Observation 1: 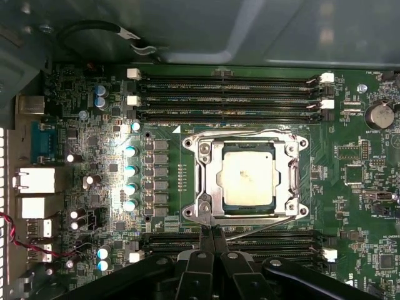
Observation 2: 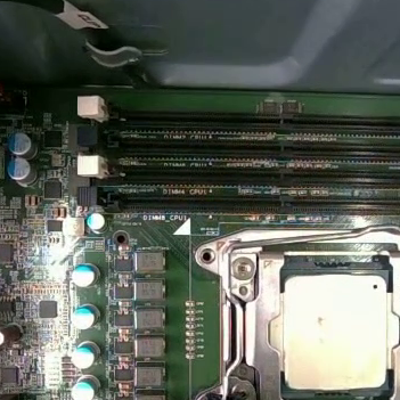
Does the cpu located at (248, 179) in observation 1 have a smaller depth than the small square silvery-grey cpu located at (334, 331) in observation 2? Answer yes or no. no
